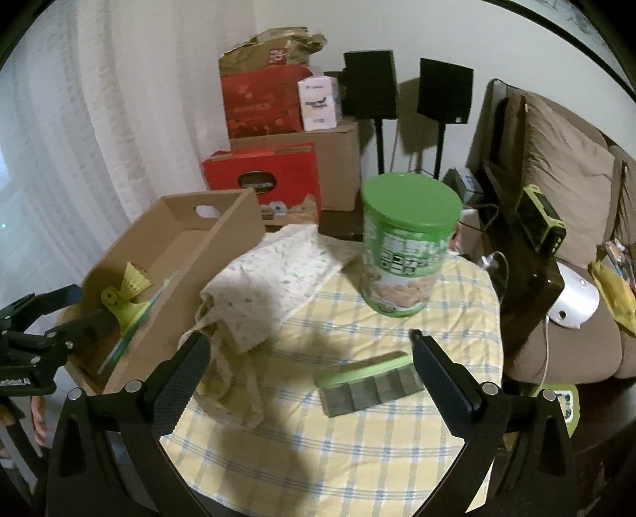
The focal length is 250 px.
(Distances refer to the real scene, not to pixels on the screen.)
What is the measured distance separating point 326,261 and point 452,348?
0.21 m

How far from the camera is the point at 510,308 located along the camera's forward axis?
0.40m

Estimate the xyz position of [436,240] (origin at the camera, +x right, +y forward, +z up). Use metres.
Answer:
(0.112, 0.199, 0.021)

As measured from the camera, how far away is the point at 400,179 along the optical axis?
0.24m

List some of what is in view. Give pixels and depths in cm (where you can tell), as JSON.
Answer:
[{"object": "dark side stand", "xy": [529, 255]}, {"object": "white cloth bag", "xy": [270, 278], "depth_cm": 31.6}, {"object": "green-lidded can", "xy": [406, 239], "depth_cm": 20.2}]

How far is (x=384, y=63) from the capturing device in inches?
18.75

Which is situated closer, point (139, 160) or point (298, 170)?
point (139, 160)

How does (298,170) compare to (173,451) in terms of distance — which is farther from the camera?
(298,170)

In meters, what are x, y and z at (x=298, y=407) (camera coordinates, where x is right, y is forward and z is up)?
(-0.014, 0.222, -0.147)

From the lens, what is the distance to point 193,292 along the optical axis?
0.26 metres

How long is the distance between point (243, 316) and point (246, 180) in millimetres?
501

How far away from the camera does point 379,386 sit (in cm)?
20.9

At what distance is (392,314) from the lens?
285 millimetres

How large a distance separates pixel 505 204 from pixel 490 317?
42.1 cm

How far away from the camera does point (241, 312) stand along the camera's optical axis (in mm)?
251

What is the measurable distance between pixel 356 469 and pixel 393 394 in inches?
3.36

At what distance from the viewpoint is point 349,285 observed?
331mm
